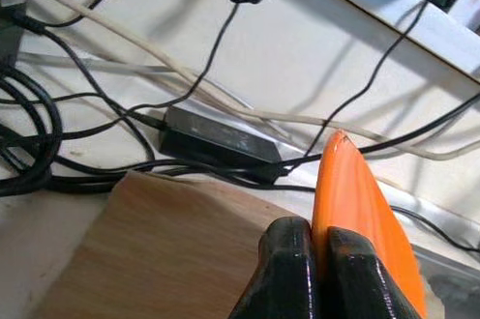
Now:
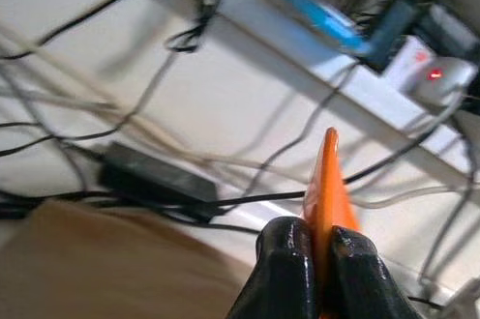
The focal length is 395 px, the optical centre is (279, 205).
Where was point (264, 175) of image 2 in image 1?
[326, 131]
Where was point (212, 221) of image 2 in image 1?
[276, 183]
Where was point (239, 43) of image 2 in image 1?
out of view
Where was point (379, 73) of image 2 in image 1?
[445, 11]
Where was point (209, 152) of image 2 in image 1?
[267, 110]
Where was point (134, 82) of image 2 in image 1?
[188, 41]
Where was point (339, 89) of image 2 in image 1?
[407, 33]
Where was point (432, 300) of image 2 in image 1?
out of view
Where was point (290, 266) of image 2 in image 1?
on the gripper
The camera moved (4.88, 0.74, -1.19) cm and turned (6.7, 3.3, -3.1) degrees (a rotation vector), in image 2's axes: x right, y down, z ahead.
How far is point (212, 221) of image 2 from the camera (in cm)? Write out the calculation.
Match in image 1: (276, 183)
Lens distortion: small
With the camera's turn undone = (276, 183) rotated by (-6.7, -3.3, 3.1) degrees = (253, 228)
Shift in x = 253 - 212 = 41 px
Pixels from centre = 253 - 279 = -26 px
Depth = (focal length * move right - pixels from centre * move ahead) / shift = (395 * 4.88 - (-26) * (-1.19)) / 41 = (1927.6 - 30.94) / 41 = 1896.66 / 41 = 46.3 cm
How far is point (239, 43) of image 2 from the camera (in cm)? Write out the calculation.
Match in image 1: out of view, so can't triangulate
Depth by eye ≈ 43.2 cm
